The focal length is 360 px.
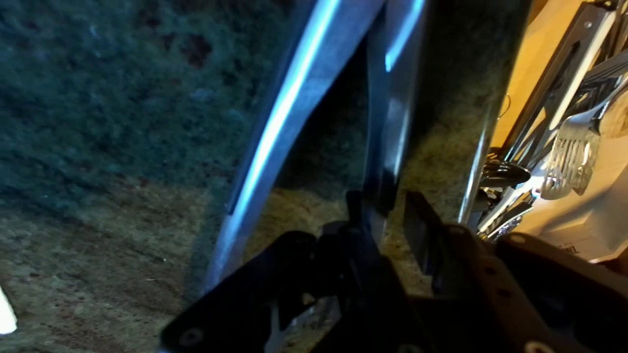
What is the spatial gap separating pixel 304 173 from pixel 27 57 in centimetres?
11.0

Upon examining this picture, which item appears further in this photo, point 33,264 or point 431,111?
point 33,264

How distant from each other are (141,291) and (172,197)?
8.3 centimetres

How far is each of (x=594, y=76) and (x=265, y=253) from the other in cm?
42.1

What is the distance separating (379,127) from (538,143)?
357 millimetres

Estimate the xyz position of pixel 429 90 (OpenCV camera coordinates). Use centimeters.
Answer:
(4.8, -3.7, 15.4)

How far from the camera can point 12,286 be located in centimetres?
19.2

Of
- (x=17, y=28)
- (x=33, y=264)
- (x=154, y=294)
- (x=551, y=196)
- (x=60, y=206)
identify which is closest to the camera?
(x=17, y=28)

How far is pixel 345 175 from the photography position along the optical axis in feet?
0.58

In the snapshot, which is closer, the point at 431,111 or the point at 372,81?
the point at 372,81

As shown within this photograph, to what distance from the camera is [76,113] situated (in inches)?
5.19

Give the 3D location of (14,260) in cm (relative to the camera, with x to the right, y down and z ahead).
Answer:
(-15.0, 4.1, 17.9)

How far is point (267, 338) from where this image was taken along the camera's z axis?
9.5 cm

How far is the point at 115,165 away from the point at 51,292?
107 mm

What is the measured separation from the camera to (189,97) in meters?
0.13

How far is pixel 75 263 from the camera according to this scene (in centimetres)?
18.6

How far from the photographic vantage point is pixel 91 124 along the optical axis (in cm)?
13.6

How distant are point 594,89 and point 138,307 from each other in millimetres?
477

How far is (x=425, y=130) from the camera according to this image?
6.59 inches

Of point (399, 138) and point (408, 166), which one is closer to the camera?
point (399, 138)

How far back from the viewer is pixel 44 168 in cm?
14.6

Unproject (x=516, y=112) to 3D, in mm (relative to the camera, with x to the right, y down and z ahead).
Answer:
(225, -75, 407)

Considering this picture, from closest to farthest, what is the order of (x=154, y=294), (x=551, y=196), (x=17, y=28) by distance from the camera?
(x=17, y=28), (x=154, y=294), (x=551, y=196)
